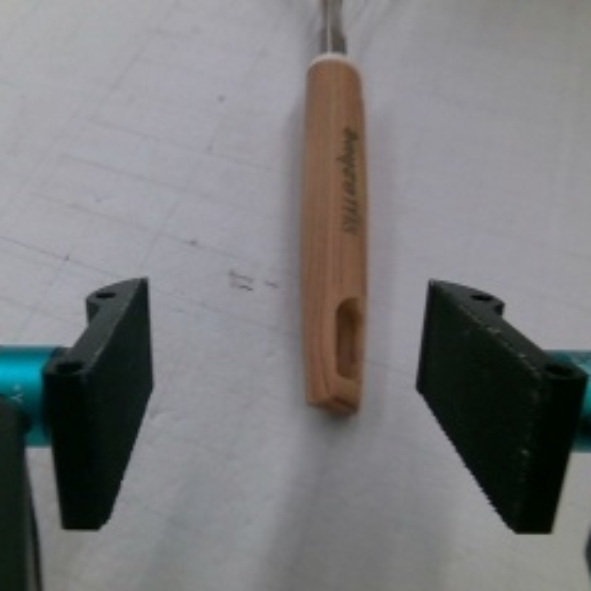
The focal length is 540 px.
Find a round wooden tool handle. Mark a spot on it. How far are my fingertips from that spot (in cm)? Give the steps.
Where the fingertips would meet: at (282, 331), depth ≈ 11.4 cm
Round wooden tool handle: at (336, 153), depth ≈ 16.5 cm
Ahead = object depth − fingertip depth = 16.5 − 11.4 = 5.1 cm
Right of the fingertips ≈ 2.1 cm
Down from the fingertips ≈ -5.1 cm
Distance = √(ahead² + right² + down²) = √(5.1² + 2.1² + (-5.1)²) = 7.5 cm
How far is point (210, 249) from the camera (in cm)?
17.4
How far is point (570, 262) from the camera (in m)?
0.171
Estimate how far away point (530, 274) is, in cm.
16.9
